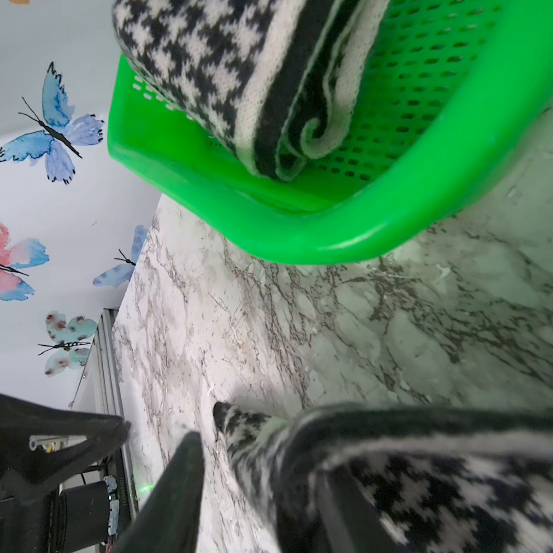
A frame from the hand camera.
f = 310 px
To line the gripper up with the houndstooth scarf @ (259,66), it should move 5 mm right and 105 mm up.
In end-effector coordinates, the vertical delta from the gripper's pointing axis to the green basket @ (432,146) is 81 mm up.
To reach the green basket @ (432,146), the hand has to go right.
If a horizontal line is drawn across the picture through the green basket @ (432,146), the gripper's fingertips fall below it.
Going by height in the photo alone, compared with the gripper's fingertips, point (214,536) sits lower.
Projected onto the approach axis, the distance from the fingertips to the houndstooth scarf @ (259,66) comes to 113 mm.
